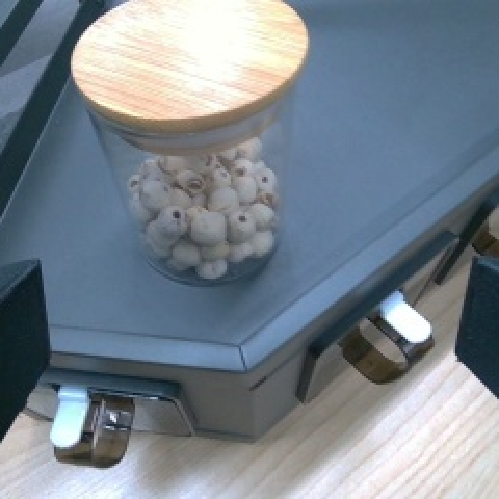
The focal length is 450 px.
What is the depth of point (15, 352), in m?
0.080
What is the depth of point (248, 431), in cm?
20.7
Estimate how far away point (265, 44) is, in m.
0.138
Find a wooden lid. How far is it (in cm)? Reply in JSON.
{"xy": [184, 65], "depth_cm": 13.5}
